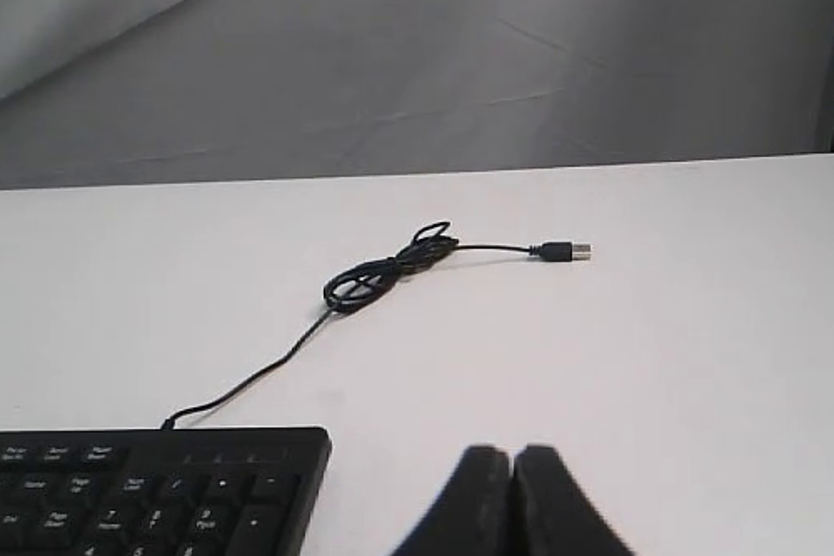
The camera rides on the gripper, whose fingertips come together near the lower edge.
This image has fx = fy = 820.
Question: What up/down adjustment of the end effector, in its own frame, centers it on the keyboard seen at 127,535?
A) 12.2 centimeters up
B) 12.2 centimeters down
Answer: B) 12.2 centimeters down

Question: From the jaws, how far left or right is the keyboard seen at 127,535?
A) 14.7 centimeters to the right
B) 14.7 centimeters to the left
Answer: B) 14.7 centimeters to the left

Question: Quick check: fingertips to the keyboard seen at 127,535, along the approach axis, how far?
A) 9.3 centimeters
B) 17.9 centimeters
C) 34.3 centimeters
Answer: B) 17.9 centimeters

